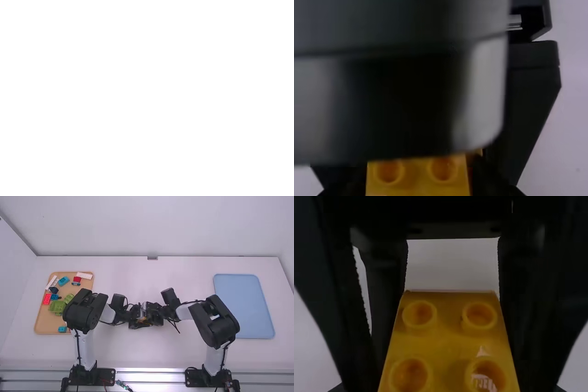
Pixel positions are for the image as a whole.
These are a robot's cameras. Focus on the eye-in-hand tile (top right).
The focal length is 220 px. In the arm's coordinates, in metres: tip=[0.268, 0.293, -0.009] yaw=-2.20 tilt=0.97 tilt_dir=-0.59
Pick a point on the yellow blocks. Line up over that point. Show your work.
Yellow blocks: at (418, 190)
Spot straight below the gripper: (420, 169)
Gap right in the picture ≈ 0.001 m
Gap up in the picture ≈ -0.009 m
Picture right, in the arm's axes = (cos(yaw), sin(yaw)) = (cos(-2.20), sin(-2.20)) = (-0.589, -0.808)
Picture up, in the arm's axes = (-sin(yaw), cos(yaw)) = (0.808, -0.589)
Move = gap right × picture right + gap up × picture up = 0.001 × (-0.589, -0.808) + (-0.009) × (0.808, -0.589) = (-0.008, 0.004) m
Target = tip + move = (0.268, 0.293) + (-0.008, 0.004) = (0.260, 0.297) m
Length of the move = √((-0.008)² + 0.004²) = 0.009 m
Already lined up (within 0.02 m)? 0.009 < 0.02, so yes
